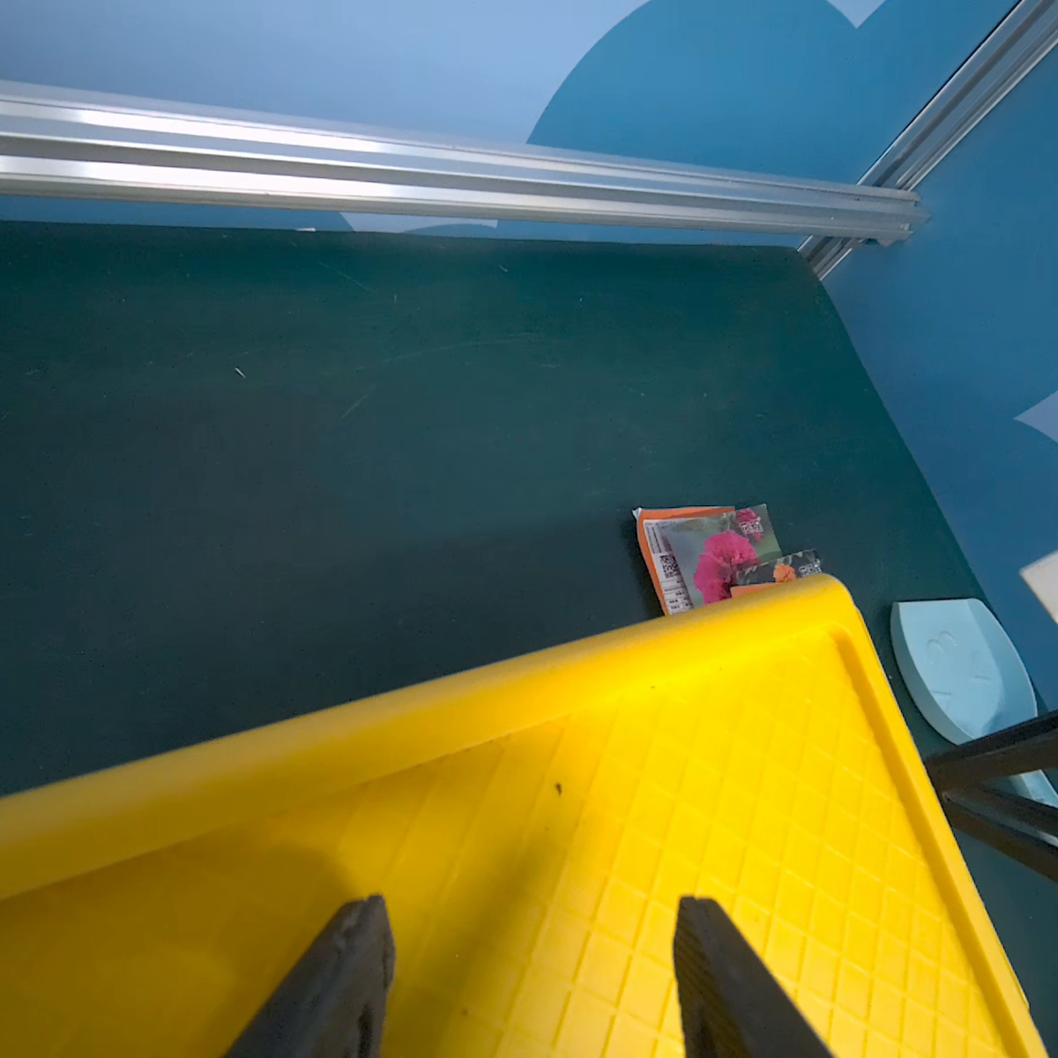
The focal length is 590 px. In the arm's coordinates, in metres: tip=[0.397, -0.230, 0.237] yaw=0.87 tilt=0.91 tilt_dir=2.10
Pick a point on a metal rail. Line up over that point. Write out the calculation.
Metal rail: pixel (189, 160)
Going straight down, the gripper lands at: (488, 874)
Gap right in the picture ~ -0.124 m
Gap up in the picture ~ 0.309 m
Picture right, in the arm's axes = (cos(yaw), sin(yaw)) = (cos(0.87), sin(0.87)) = (0.645, 0.764)
Picture up, in the arm's axes = (-sin(yaw), cos(yaw)) = (-0.764, 0.645)
Move = gap right * picture right + gap up * picture up = -0.124 * (0.645, 0.764) + 0.309 * (-0.764, 0.645) = (-0.316, 0.105) m
Goal = tip + move = (0.397, -0.230) + (-0.316, 0.105) = (0.081, -0.125) m
Distance to move = sqrt((-0.316)**2 + 0.105**2) = 0.333 m
Lined up already (within 0.02 m)? 0.333 >= 0.02, so no
